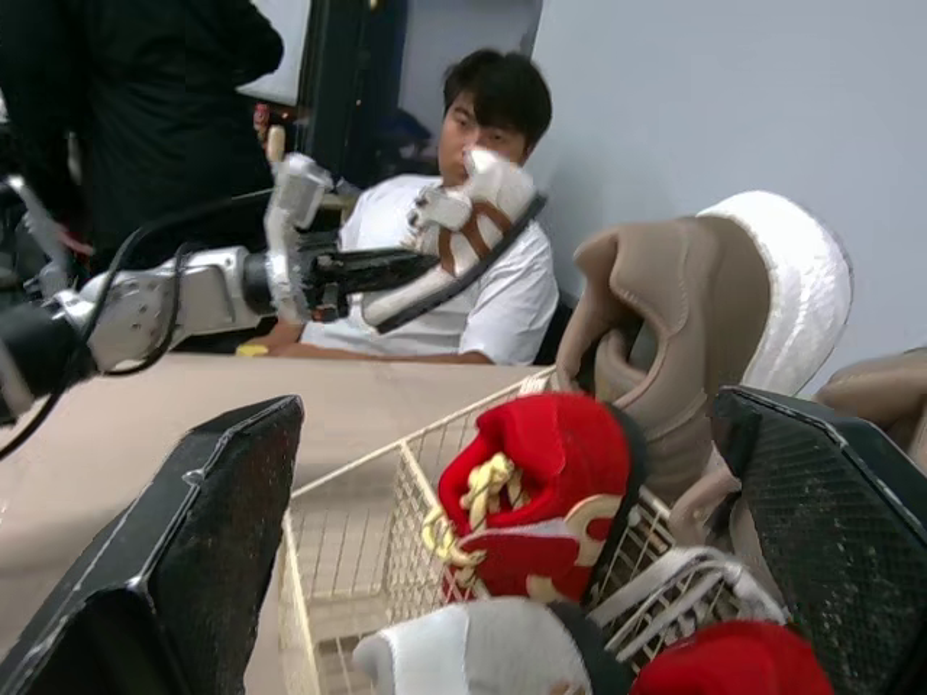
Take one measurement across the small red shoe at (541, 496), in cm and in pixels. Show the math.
True size: about 8.3 cm
Edges: (437, 493), (636, 500)
Size in pixels = sqrt((636 - 437)^2 + (500 - 493)^2) = 199 px
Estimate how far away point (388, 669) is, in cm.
14.2
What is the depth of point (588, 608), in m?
0.222
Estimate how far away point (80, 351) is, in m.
0.345
